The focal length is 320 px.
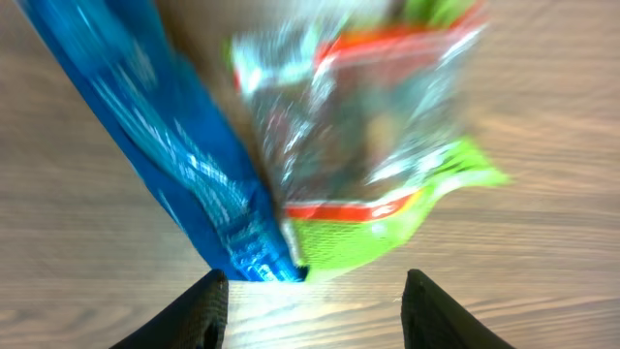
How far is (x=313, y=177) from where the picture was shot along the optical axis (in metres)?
0.197

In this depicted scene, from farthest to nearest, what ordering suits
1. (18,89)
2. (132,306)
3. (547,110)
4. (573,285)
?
(573,285), (132,306), (547,110), (18,89)

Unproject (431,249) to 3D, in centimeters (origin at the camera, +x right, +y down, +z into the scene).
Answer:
(9.2, 5.7, 24.0)

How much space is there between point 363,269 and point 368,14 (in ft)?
0.570

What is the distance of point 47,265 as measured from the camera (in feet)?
0.646

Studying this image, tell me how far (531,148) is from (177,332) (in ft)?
0.777

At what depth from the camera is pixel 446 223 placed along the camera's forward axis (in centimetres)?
23.0

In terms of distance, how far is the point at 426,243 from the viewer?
237mm

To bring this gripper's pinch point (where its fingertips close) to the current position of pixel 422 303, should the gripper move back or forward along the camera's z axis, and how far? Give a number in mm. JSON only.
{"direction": "back", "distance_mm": 21}

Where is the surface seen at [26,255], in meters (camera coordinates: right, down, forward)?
(-0.175, 0.049, 0.192)

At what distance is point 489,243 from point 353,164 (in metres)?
0.139

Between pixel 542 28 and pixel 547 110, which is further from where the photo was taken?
pixel 547 110

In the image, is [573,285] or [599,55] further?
[573,285]

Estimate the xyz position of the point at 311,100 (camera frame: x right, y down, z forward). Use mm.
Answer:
(0, -42, 176)

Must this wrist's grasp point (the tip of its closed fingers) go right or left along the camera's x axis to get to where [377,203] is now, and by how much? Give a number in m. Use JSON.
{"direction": "right", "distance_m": 0.044}

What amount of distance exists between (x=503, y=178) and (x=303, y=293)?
16.7 cm

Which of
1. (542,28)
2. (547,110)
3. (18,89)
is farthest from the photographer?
(547,110)

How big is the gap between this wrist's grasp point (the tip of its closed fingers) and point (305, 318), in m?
0.178

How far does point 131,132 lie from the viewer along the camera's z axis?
0.132 m

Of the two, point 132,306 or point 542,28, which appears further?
point 132,306

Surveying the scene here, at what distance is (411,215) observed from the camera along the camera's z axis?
0.215 metres

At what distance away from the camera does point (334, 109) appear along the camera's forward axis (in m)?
0.180

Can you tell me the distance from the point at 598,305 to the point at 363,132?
0.318 m

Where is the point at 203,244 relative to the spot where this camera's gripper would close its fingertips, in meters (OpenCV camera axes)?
(-0.055, 0.003, 0.069)

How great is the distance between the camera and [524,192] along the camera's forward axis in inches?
9.00

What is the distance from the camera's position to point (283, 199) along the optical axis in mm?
197

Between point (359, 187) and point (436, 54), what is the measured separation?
3.51 inches
